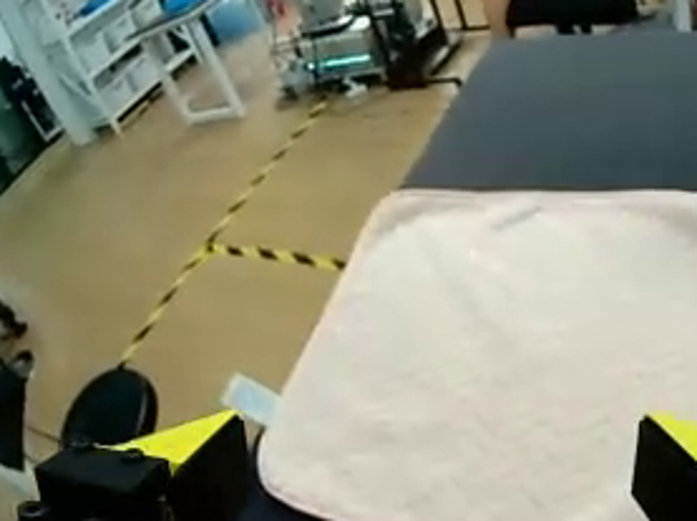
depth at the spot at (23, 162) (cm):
430.7
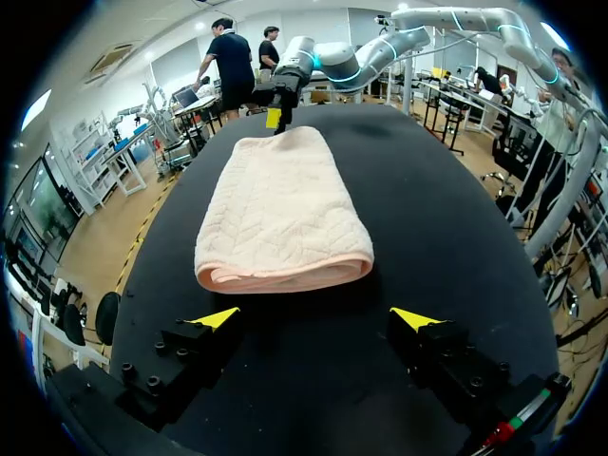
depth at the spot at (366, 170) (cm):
33.8
